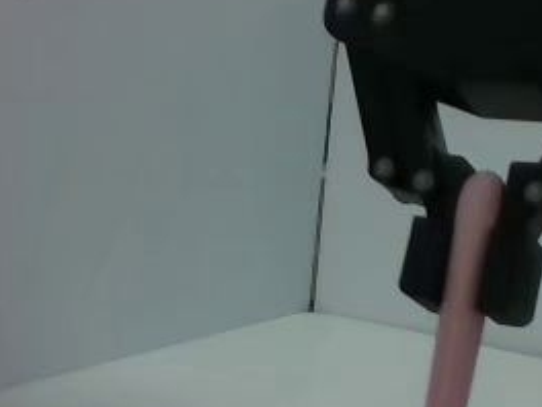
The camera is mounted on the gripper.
How much is the distance from point x=267, y=109 to point x=181, y=225? Give it in inches. Return JSON.
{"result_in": 4.7}
Find the depth of the wall @ x=29, y=83. Give it in inches. Return JSON.
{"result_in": 25.8}
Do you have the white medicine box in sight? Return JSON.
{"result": false}
